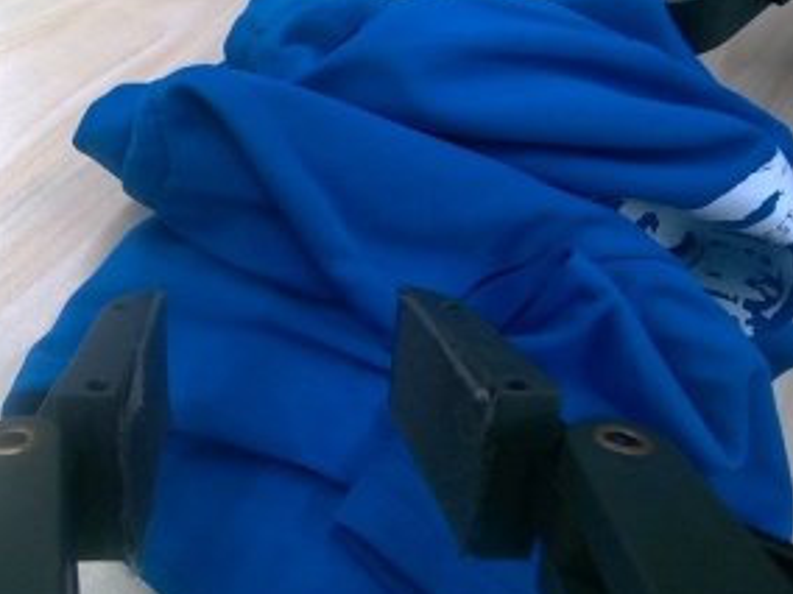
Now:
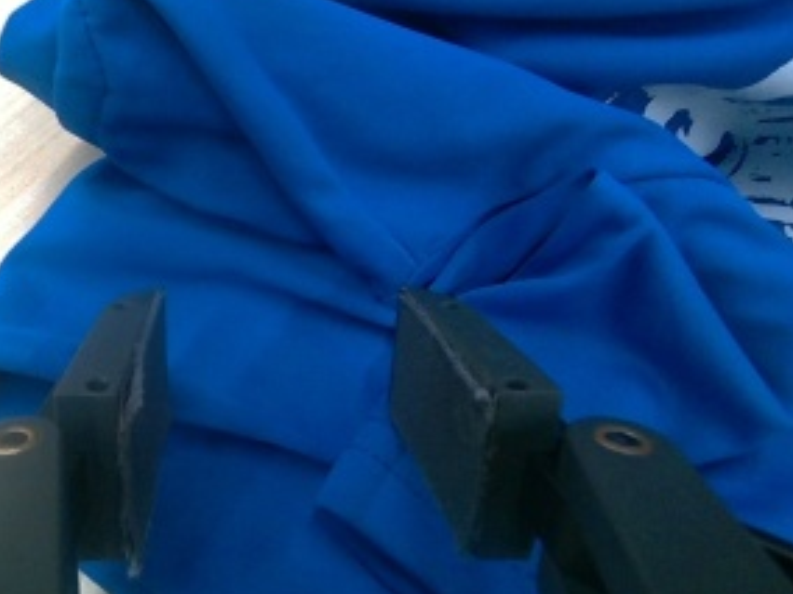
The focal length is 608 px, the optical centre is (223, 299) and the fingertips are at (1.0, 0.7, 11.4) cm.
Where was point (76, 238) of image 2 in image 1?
[129, 284]
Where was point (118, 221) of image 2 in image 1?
[169, 272]
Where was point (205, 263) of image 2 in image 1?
[243, 310]
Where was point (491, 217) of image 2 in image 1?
[485, 284]
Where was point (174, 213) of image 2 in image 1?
[214, 268]
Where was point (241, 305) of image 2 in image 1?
[273, 347]
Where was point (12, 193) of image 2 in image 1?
[74, 242]
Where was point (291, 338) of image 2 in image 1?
[311, 378]
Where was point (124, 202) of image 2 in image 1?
[171, 256]
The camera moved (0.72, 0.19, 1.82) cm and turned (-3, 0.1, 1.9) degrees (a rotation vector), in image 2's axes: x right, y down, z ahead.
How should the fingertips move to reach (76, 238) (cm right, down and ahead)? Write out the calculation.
Same point in image 1: (129, 284)
Lens distortion: small
With the camera's turn undone = (129, 284) rotated by (3, -0.1, -1.9) degrees = (127, 255)
Shift in x = 127 - 76 = 51 px
Pixels from centre = 127 - 223 = -96 px
Depth = (focal length * move right - pixels from centre * move ahead) / shift = (608 * 0.72 - (-96) * 1.82) / 51 = (437.76 - (-174.72)) / 51 = 612.48 / 51 = 12.0 cm
Right of the camera = (x - centre x) * depth / focal length = (76 - 223) * 12.0 / 608 = -2.9 cm
Down from the camera = (y - centre y) * depth / focal length = (238 - 299) * 12.0 / 608 = -1.2 cm
Offset = (right, down, depth) - fingertips = (-2.9, -1.2, 12.0) - (1.0, 0.7, 11.4) = (-3.9, -1.9, 0.6) cm
Between the fingers? maybe
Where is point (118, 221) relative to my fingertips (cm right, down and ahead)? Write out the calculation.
Same point in image 1: (169, 272)
Lens distortion: small
With the camera's turn undone = (169, 272) rotated by (3, -0.1, -1.9) degrees = (166, 242)
Shift in x = 166 - 118 = 48 px
Pixels from centre = 166 - 223 = -57 px
Depth = (focal length * move right - pixels from centre * move ahead) / shift = (608 * 0.72 - (-57) * 1.82) / 48 = (437.76 - (-103.74)) / 48 = 541.5 / 48 = 11.3 cm
Right of the camera = (x - centre x) * depth / focal length = (118 - 223) * 11.3 / 608 = -2.0 cm
Down from the camera = (y - centre y) * depth / focal length = (221 - 299) * 11.3 / 608 = -1.4 cm
Offset = (right, down, depth) - fingertips = (-2.0, -1.4, 11.3) - (1.0, 0.7, 11.4) = (-3.0, -2.1, -0.1) cm
Between the fingers? no
